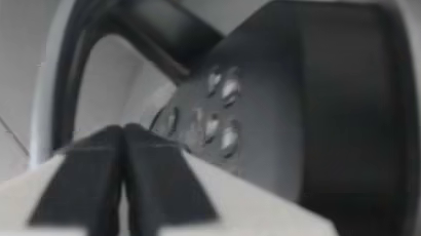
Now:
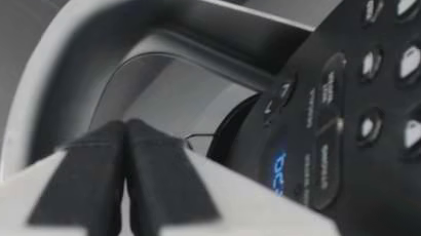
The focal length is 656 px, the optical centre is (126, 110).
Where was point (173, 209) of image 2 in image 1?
on the gripper
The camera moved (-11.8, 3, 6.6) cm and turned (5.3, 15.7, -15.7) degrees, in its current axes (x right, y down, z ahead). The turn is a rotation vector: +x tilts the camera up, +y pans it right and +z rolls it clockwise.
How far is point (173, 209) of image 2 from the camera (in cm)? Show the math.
Same point in image 1: it moves with the camera, so can't triangulate
Depth ≈ 7.4 cm
